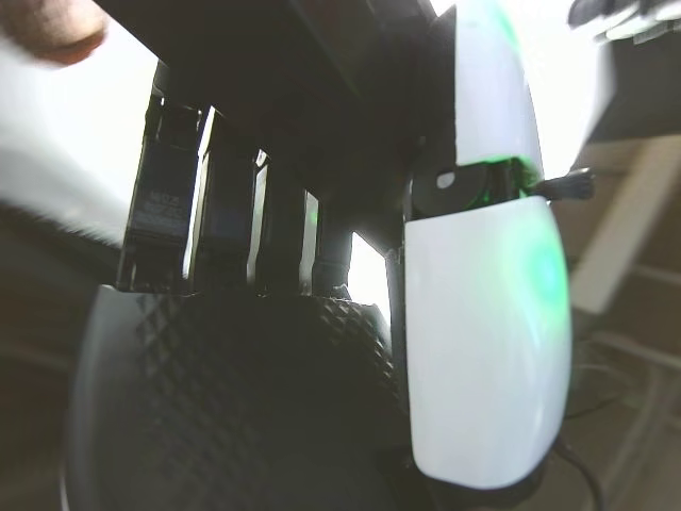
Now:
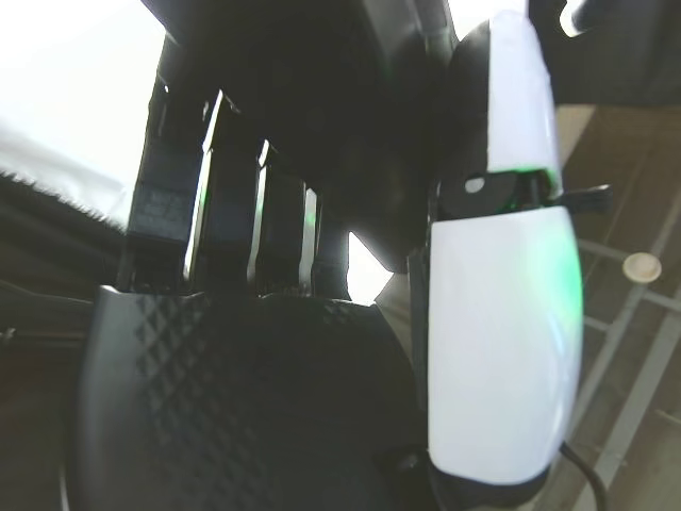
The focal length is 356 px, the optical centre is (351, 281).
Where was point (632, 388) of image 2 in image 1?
out of view
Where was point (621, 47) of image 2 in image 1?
out of view
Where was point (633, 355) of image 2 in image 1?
out of view
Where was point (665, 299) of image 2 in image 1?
out of view
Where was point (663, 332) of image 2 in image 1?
out of view
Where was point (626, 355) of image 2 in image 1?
out of view
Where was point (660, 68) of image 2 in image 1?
out of view
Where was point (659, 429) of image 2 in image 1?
out of view
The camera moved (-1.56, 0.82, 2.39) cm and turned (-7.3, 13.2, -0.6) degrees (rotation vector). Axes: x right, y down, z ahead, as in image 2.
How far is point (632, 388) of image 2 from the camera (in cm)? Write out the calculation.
Match in image 1: out of view, so can't triangulate
Depth by eye ≈ 194.4 cm
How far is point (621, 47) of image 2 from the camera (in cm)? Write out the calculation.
Match in image 1: out of view, so can't triangulate
Depth by eye ≈ 86.3 cm
